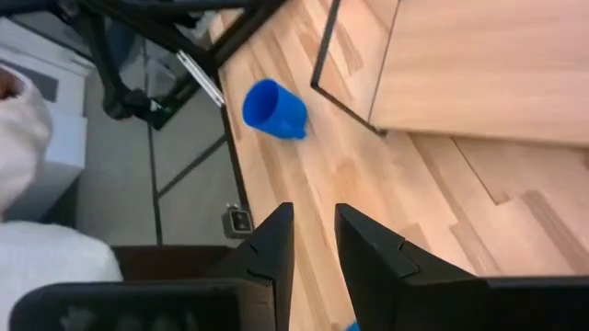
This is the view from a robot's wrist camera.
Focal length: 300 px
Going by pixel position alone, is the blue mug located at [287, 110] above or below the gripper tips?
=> above
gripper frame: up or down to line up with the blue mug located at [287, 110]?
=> down
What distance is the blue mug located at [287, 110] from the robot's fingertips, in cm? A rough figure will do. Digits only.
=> 39
